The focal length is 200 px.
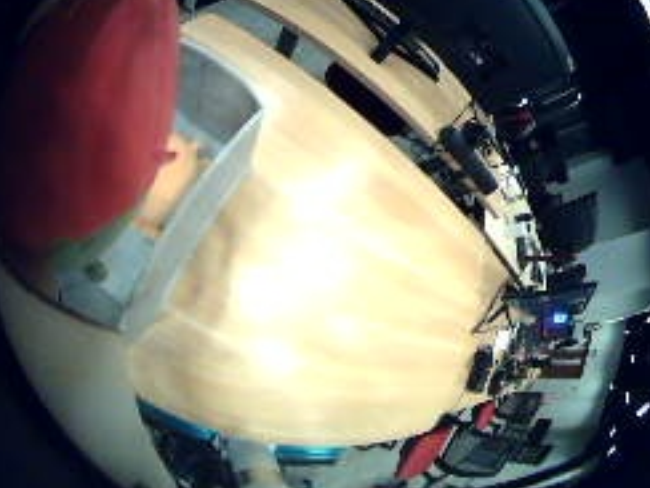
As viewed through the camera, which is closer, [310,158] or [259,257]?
[259,257]

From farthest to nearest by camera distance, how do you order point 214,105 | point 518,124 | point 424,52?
point 518,124
point 424,52
point 214,105

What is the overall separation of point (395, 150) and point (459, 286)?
18.07 inches

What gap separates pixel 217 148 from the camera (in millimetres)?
292

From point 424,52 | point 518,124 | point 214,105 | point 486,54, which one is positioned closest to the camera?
point 214,105

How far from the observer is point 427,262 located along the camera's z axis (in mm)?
493

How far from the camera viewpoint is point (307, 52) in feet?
3.712

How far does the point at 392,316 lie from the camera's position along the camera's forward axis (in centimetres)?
43.7

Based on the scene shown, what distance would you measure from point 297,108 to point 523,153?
6.322 feet

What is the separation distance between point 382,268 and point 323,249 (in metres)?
0.142

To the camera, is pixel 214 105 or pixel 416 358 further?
pixel 416 358

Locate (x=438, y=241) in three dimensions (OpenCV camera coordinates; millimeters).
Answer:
(314, 6, 518)

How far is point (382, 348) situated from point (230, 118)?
509 mm

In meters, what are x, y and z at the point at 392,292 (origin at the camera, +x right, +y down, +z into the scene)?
(0.147, 0.111, 0.440)

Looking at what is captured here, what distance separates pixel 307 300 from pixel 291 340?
2.99 inches

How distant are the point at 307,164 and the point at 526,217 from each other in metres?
1.417

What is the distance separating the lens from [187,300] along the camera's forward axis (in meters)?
0.280

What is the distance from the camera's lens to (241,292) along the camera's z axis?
31.5 centimetres

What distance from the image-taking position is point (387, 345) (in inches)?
16.86

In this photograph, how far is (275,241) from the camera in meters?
0.340

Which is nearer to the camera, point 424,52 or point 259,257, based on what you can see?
point 259,257

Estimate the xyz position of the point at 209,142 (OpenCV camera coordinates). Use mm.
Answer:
(-203, -159, 286)

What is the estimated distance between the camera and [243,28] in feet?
3.075
